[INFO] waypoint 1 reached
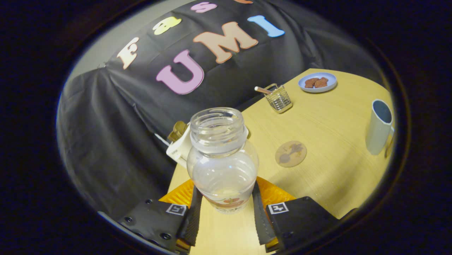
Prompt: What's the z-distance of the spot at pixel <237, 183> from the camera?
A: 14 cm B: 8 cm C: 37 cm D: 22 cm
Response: B

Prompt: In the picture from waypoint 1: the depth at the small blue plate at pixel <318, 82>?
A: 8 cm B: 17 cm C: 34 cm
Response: C

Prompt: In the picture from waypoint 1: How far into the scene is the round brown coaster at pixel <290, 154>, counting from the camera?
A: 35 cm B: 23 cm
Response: B

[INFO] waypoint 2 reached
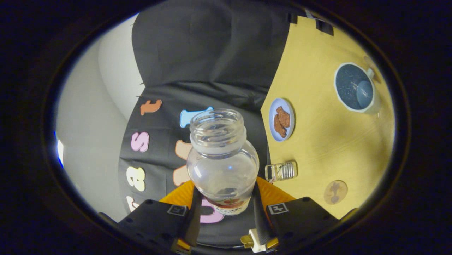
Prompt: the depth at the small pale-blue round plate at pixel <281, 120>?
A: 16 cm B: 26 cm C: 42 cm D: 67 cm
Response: C

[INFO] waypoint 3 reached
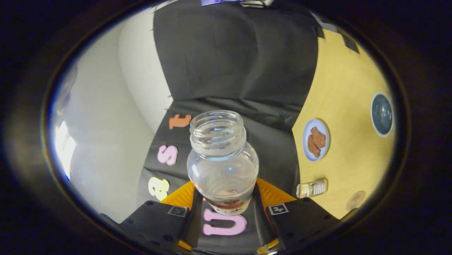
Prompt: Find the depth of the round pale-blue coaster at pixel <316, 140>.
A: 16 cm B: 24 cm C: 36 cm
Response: C

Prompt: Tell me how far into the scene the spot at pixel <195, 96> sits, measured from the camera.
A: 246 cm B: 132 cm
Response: B

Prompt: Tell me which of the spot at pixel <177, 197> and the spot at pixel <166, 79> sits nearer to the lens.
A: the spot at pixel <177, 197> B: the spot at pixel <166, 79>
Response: A

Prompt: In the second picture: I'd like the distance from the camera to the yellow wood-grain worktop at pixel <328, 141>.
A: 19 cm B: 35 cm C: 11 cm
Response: A

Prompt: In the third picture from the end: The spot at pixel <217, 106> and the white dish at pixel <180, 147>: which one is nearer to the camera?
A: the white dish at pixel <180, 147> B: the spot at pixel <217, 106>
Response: A

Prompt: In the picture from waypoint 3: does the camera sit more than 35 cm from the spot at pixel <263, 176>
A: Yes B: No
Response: A

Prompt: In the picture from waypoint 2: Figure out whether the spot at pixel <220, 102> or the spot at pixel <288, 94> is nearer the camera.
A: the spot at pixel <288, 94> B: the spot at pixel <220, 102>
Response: A

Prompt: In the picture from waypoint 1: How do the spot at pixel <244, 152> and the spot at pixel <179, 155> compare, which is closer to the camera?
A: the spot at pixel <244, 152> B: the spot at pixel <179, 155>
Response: A

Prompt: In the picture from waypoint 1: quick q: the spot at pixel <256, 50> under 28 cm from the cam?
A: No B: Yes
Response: A

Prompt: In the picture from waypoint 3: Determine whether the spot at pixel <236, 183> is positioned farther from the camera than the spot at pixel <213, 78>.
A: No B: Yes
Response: A

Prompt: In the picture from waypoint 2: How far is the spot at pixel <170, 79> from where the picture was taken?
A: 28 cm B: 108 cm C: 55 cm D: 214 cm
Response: B

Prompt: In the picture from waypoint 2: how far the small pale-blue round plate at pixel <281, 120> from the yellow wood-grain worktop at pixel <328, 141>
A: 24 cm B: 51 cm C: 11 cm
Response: A

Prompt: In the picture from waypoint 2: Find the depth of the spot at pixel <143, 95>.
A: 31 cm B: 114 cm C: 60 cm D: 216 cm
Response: B

